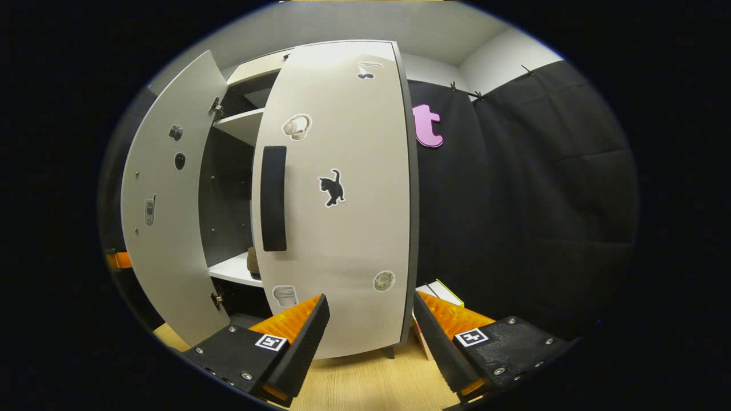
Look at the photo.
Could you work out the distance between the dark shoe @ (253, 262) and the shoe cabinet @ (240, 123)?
0.417 m
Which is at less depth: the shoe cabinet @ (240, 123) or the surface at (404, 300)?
the surface at (404, 300)
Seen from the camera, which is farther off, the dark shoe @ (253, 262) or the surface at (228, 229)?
the surface at (228, 229)
